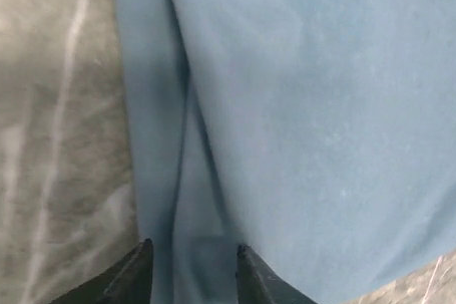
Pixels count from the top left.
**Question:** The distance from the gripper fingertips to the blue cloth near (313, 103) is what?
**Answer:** 8.7 cm.

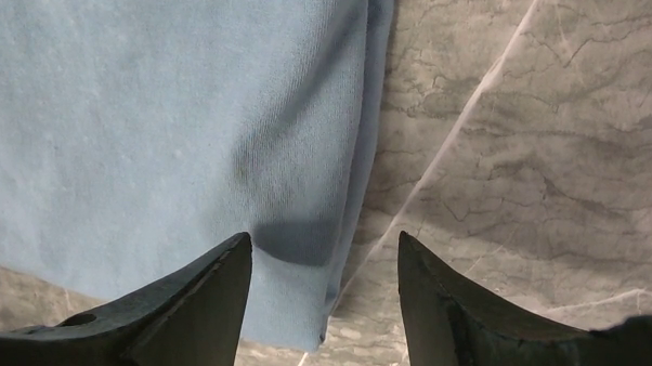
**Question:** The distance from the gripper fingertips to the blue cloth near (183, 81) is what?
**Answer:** 7.9 cm.

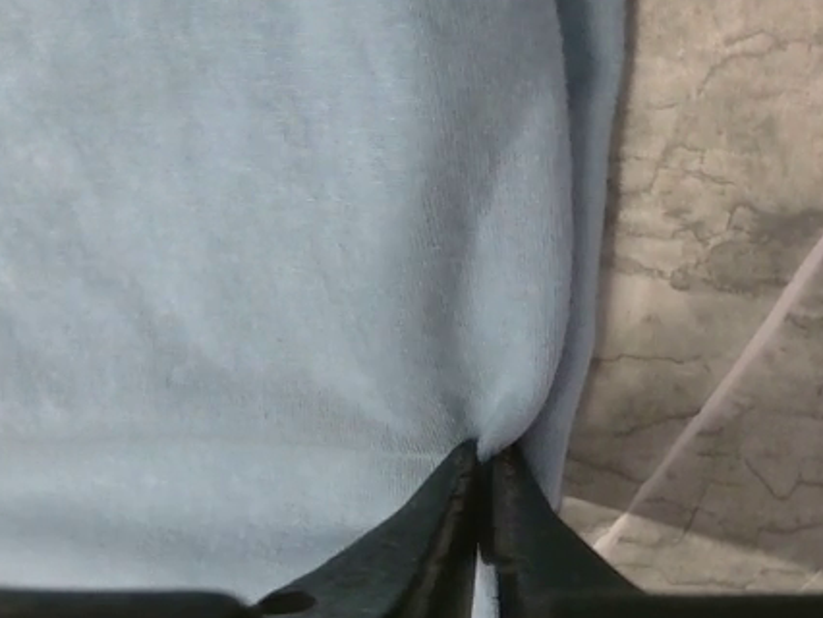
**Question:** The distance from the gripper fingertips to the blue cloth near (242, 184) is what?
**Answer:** 6.9 cm.

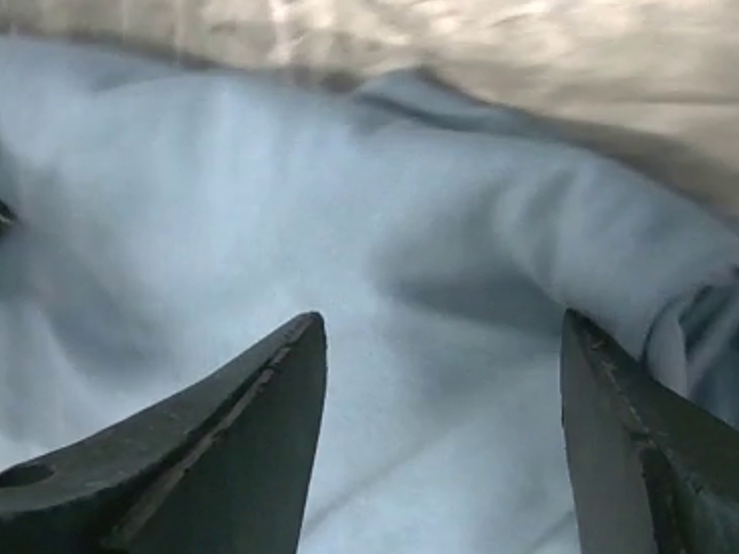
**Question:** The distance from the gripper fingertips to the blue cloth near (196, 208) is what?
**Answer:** 8.3 cm.

